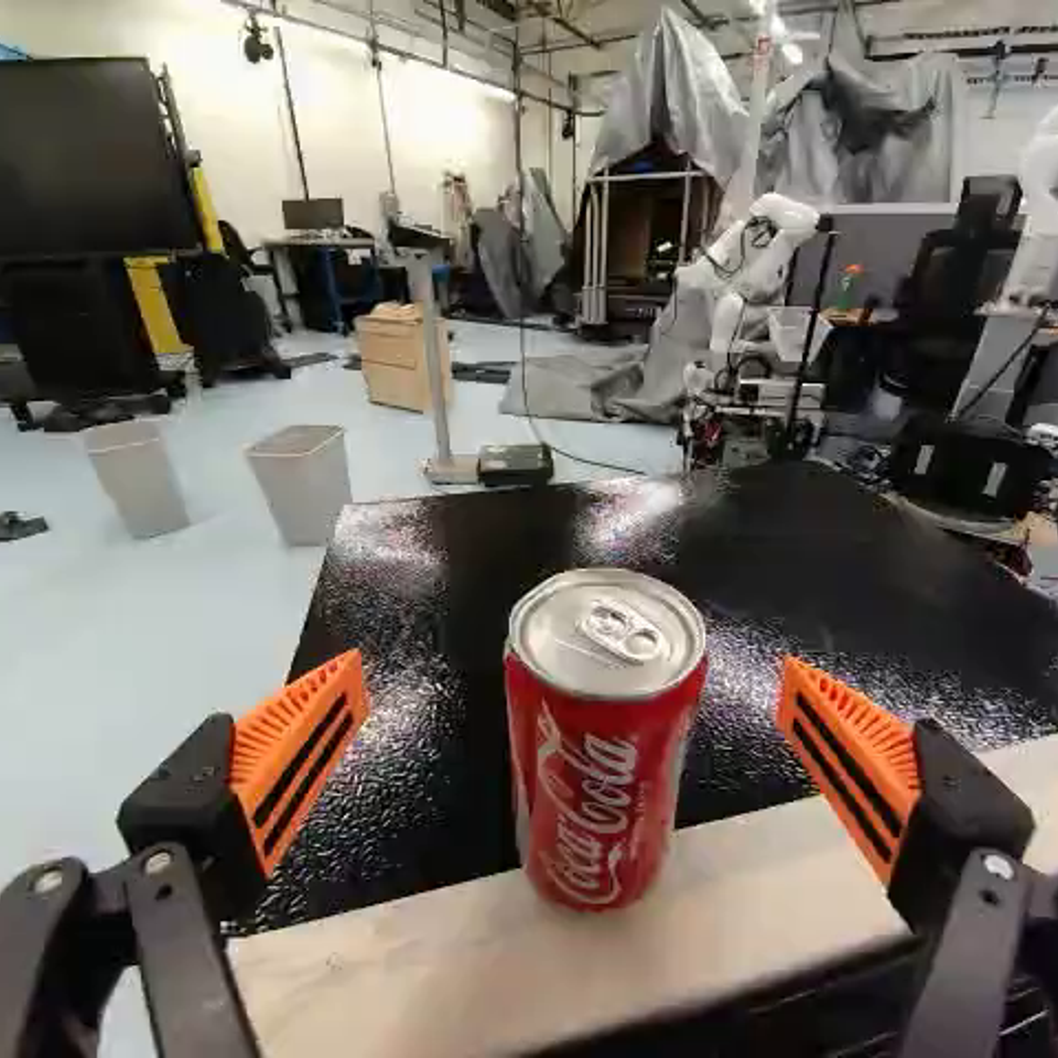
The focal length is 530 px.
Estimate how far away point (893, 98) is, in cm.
287.5
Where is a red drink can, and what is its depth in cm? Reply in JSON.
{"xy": [605, 772], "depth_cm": 13.8}
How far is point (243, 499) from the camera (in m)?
2.338
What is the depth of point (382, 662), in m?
0.287
